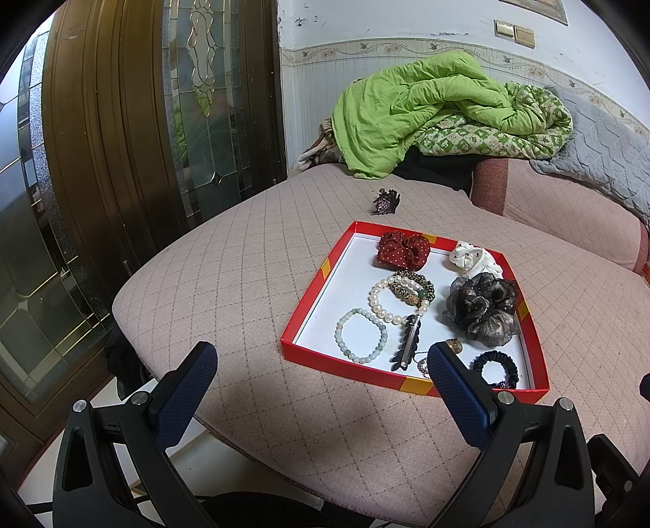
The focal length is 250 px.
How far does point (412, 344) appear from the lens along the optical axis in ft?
0.715

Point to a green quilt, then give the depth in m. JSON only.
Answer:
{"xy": [431, 106], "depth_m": 0.592}

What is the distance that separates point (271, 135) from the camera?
3.320 feet

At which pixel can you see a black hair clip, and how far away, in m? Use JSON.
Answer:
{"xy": [408, 345], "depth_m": 0.217}

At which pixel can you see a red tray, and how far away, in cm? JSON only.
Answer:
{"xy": [309, 301], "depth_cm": 26.3}

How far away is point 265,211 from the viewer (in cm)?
51.7

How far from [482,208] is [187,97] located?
1004mm

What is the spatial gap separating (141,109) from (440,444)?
95.7cm

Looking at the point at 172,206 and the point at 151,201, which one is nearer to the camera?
the point at 151,201

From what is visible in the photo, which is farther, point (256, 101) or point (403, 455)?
point (256, 101)

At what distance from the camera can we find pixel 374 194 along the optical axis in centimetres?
58.7

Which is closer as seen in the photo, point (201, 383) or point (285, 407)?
point (201, 383)

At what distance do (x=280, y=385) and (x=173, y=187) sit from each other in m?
0.784

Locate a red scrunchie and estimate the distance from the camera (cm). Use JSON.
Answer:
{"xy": [402, 250], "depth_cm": 31.3}

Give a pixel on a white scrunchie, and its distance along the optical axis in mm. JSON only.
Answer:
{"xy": [473, 260], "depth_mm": 294}

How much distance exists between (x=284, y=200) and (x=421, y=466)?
22.18 inches

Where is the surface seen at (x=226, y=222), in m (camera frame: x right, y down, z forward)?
(-0.201, -0.103, 0.488)

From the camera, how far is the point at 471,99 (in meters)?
0.515

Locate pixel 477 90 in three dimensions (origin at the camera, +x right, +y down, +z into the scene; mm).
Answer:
(462, -540, 485)

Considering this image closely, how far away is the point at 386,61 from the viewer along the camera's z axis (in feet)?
2.345

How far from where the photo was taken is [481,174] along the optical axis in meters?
0.586

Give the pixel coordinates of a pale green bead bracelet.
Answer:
(362, 335)

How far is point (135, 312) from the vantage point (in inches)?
11.69
